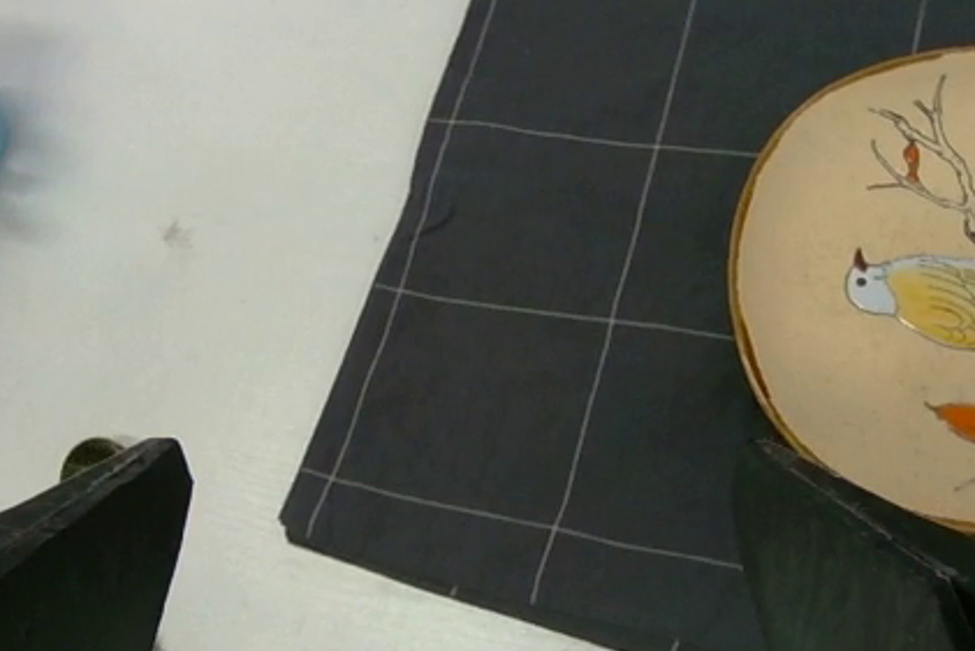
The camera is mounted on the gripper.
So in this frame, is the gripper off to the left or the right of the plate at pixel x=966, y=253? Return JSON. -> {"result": "left"}
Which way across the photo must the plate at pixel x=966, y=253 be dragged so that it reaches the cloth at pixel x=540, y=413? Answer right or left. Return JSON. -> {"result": "left"}
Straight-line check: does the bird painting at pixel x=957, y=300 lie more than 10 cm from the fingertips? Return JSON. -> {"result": true}
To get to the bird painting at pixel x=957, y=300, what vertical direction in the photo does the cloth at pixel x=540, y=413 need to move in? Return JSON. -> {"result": "up"}
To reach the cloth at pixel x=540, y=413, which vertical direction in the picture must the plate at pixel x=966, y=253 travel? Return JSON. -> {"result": "down"}
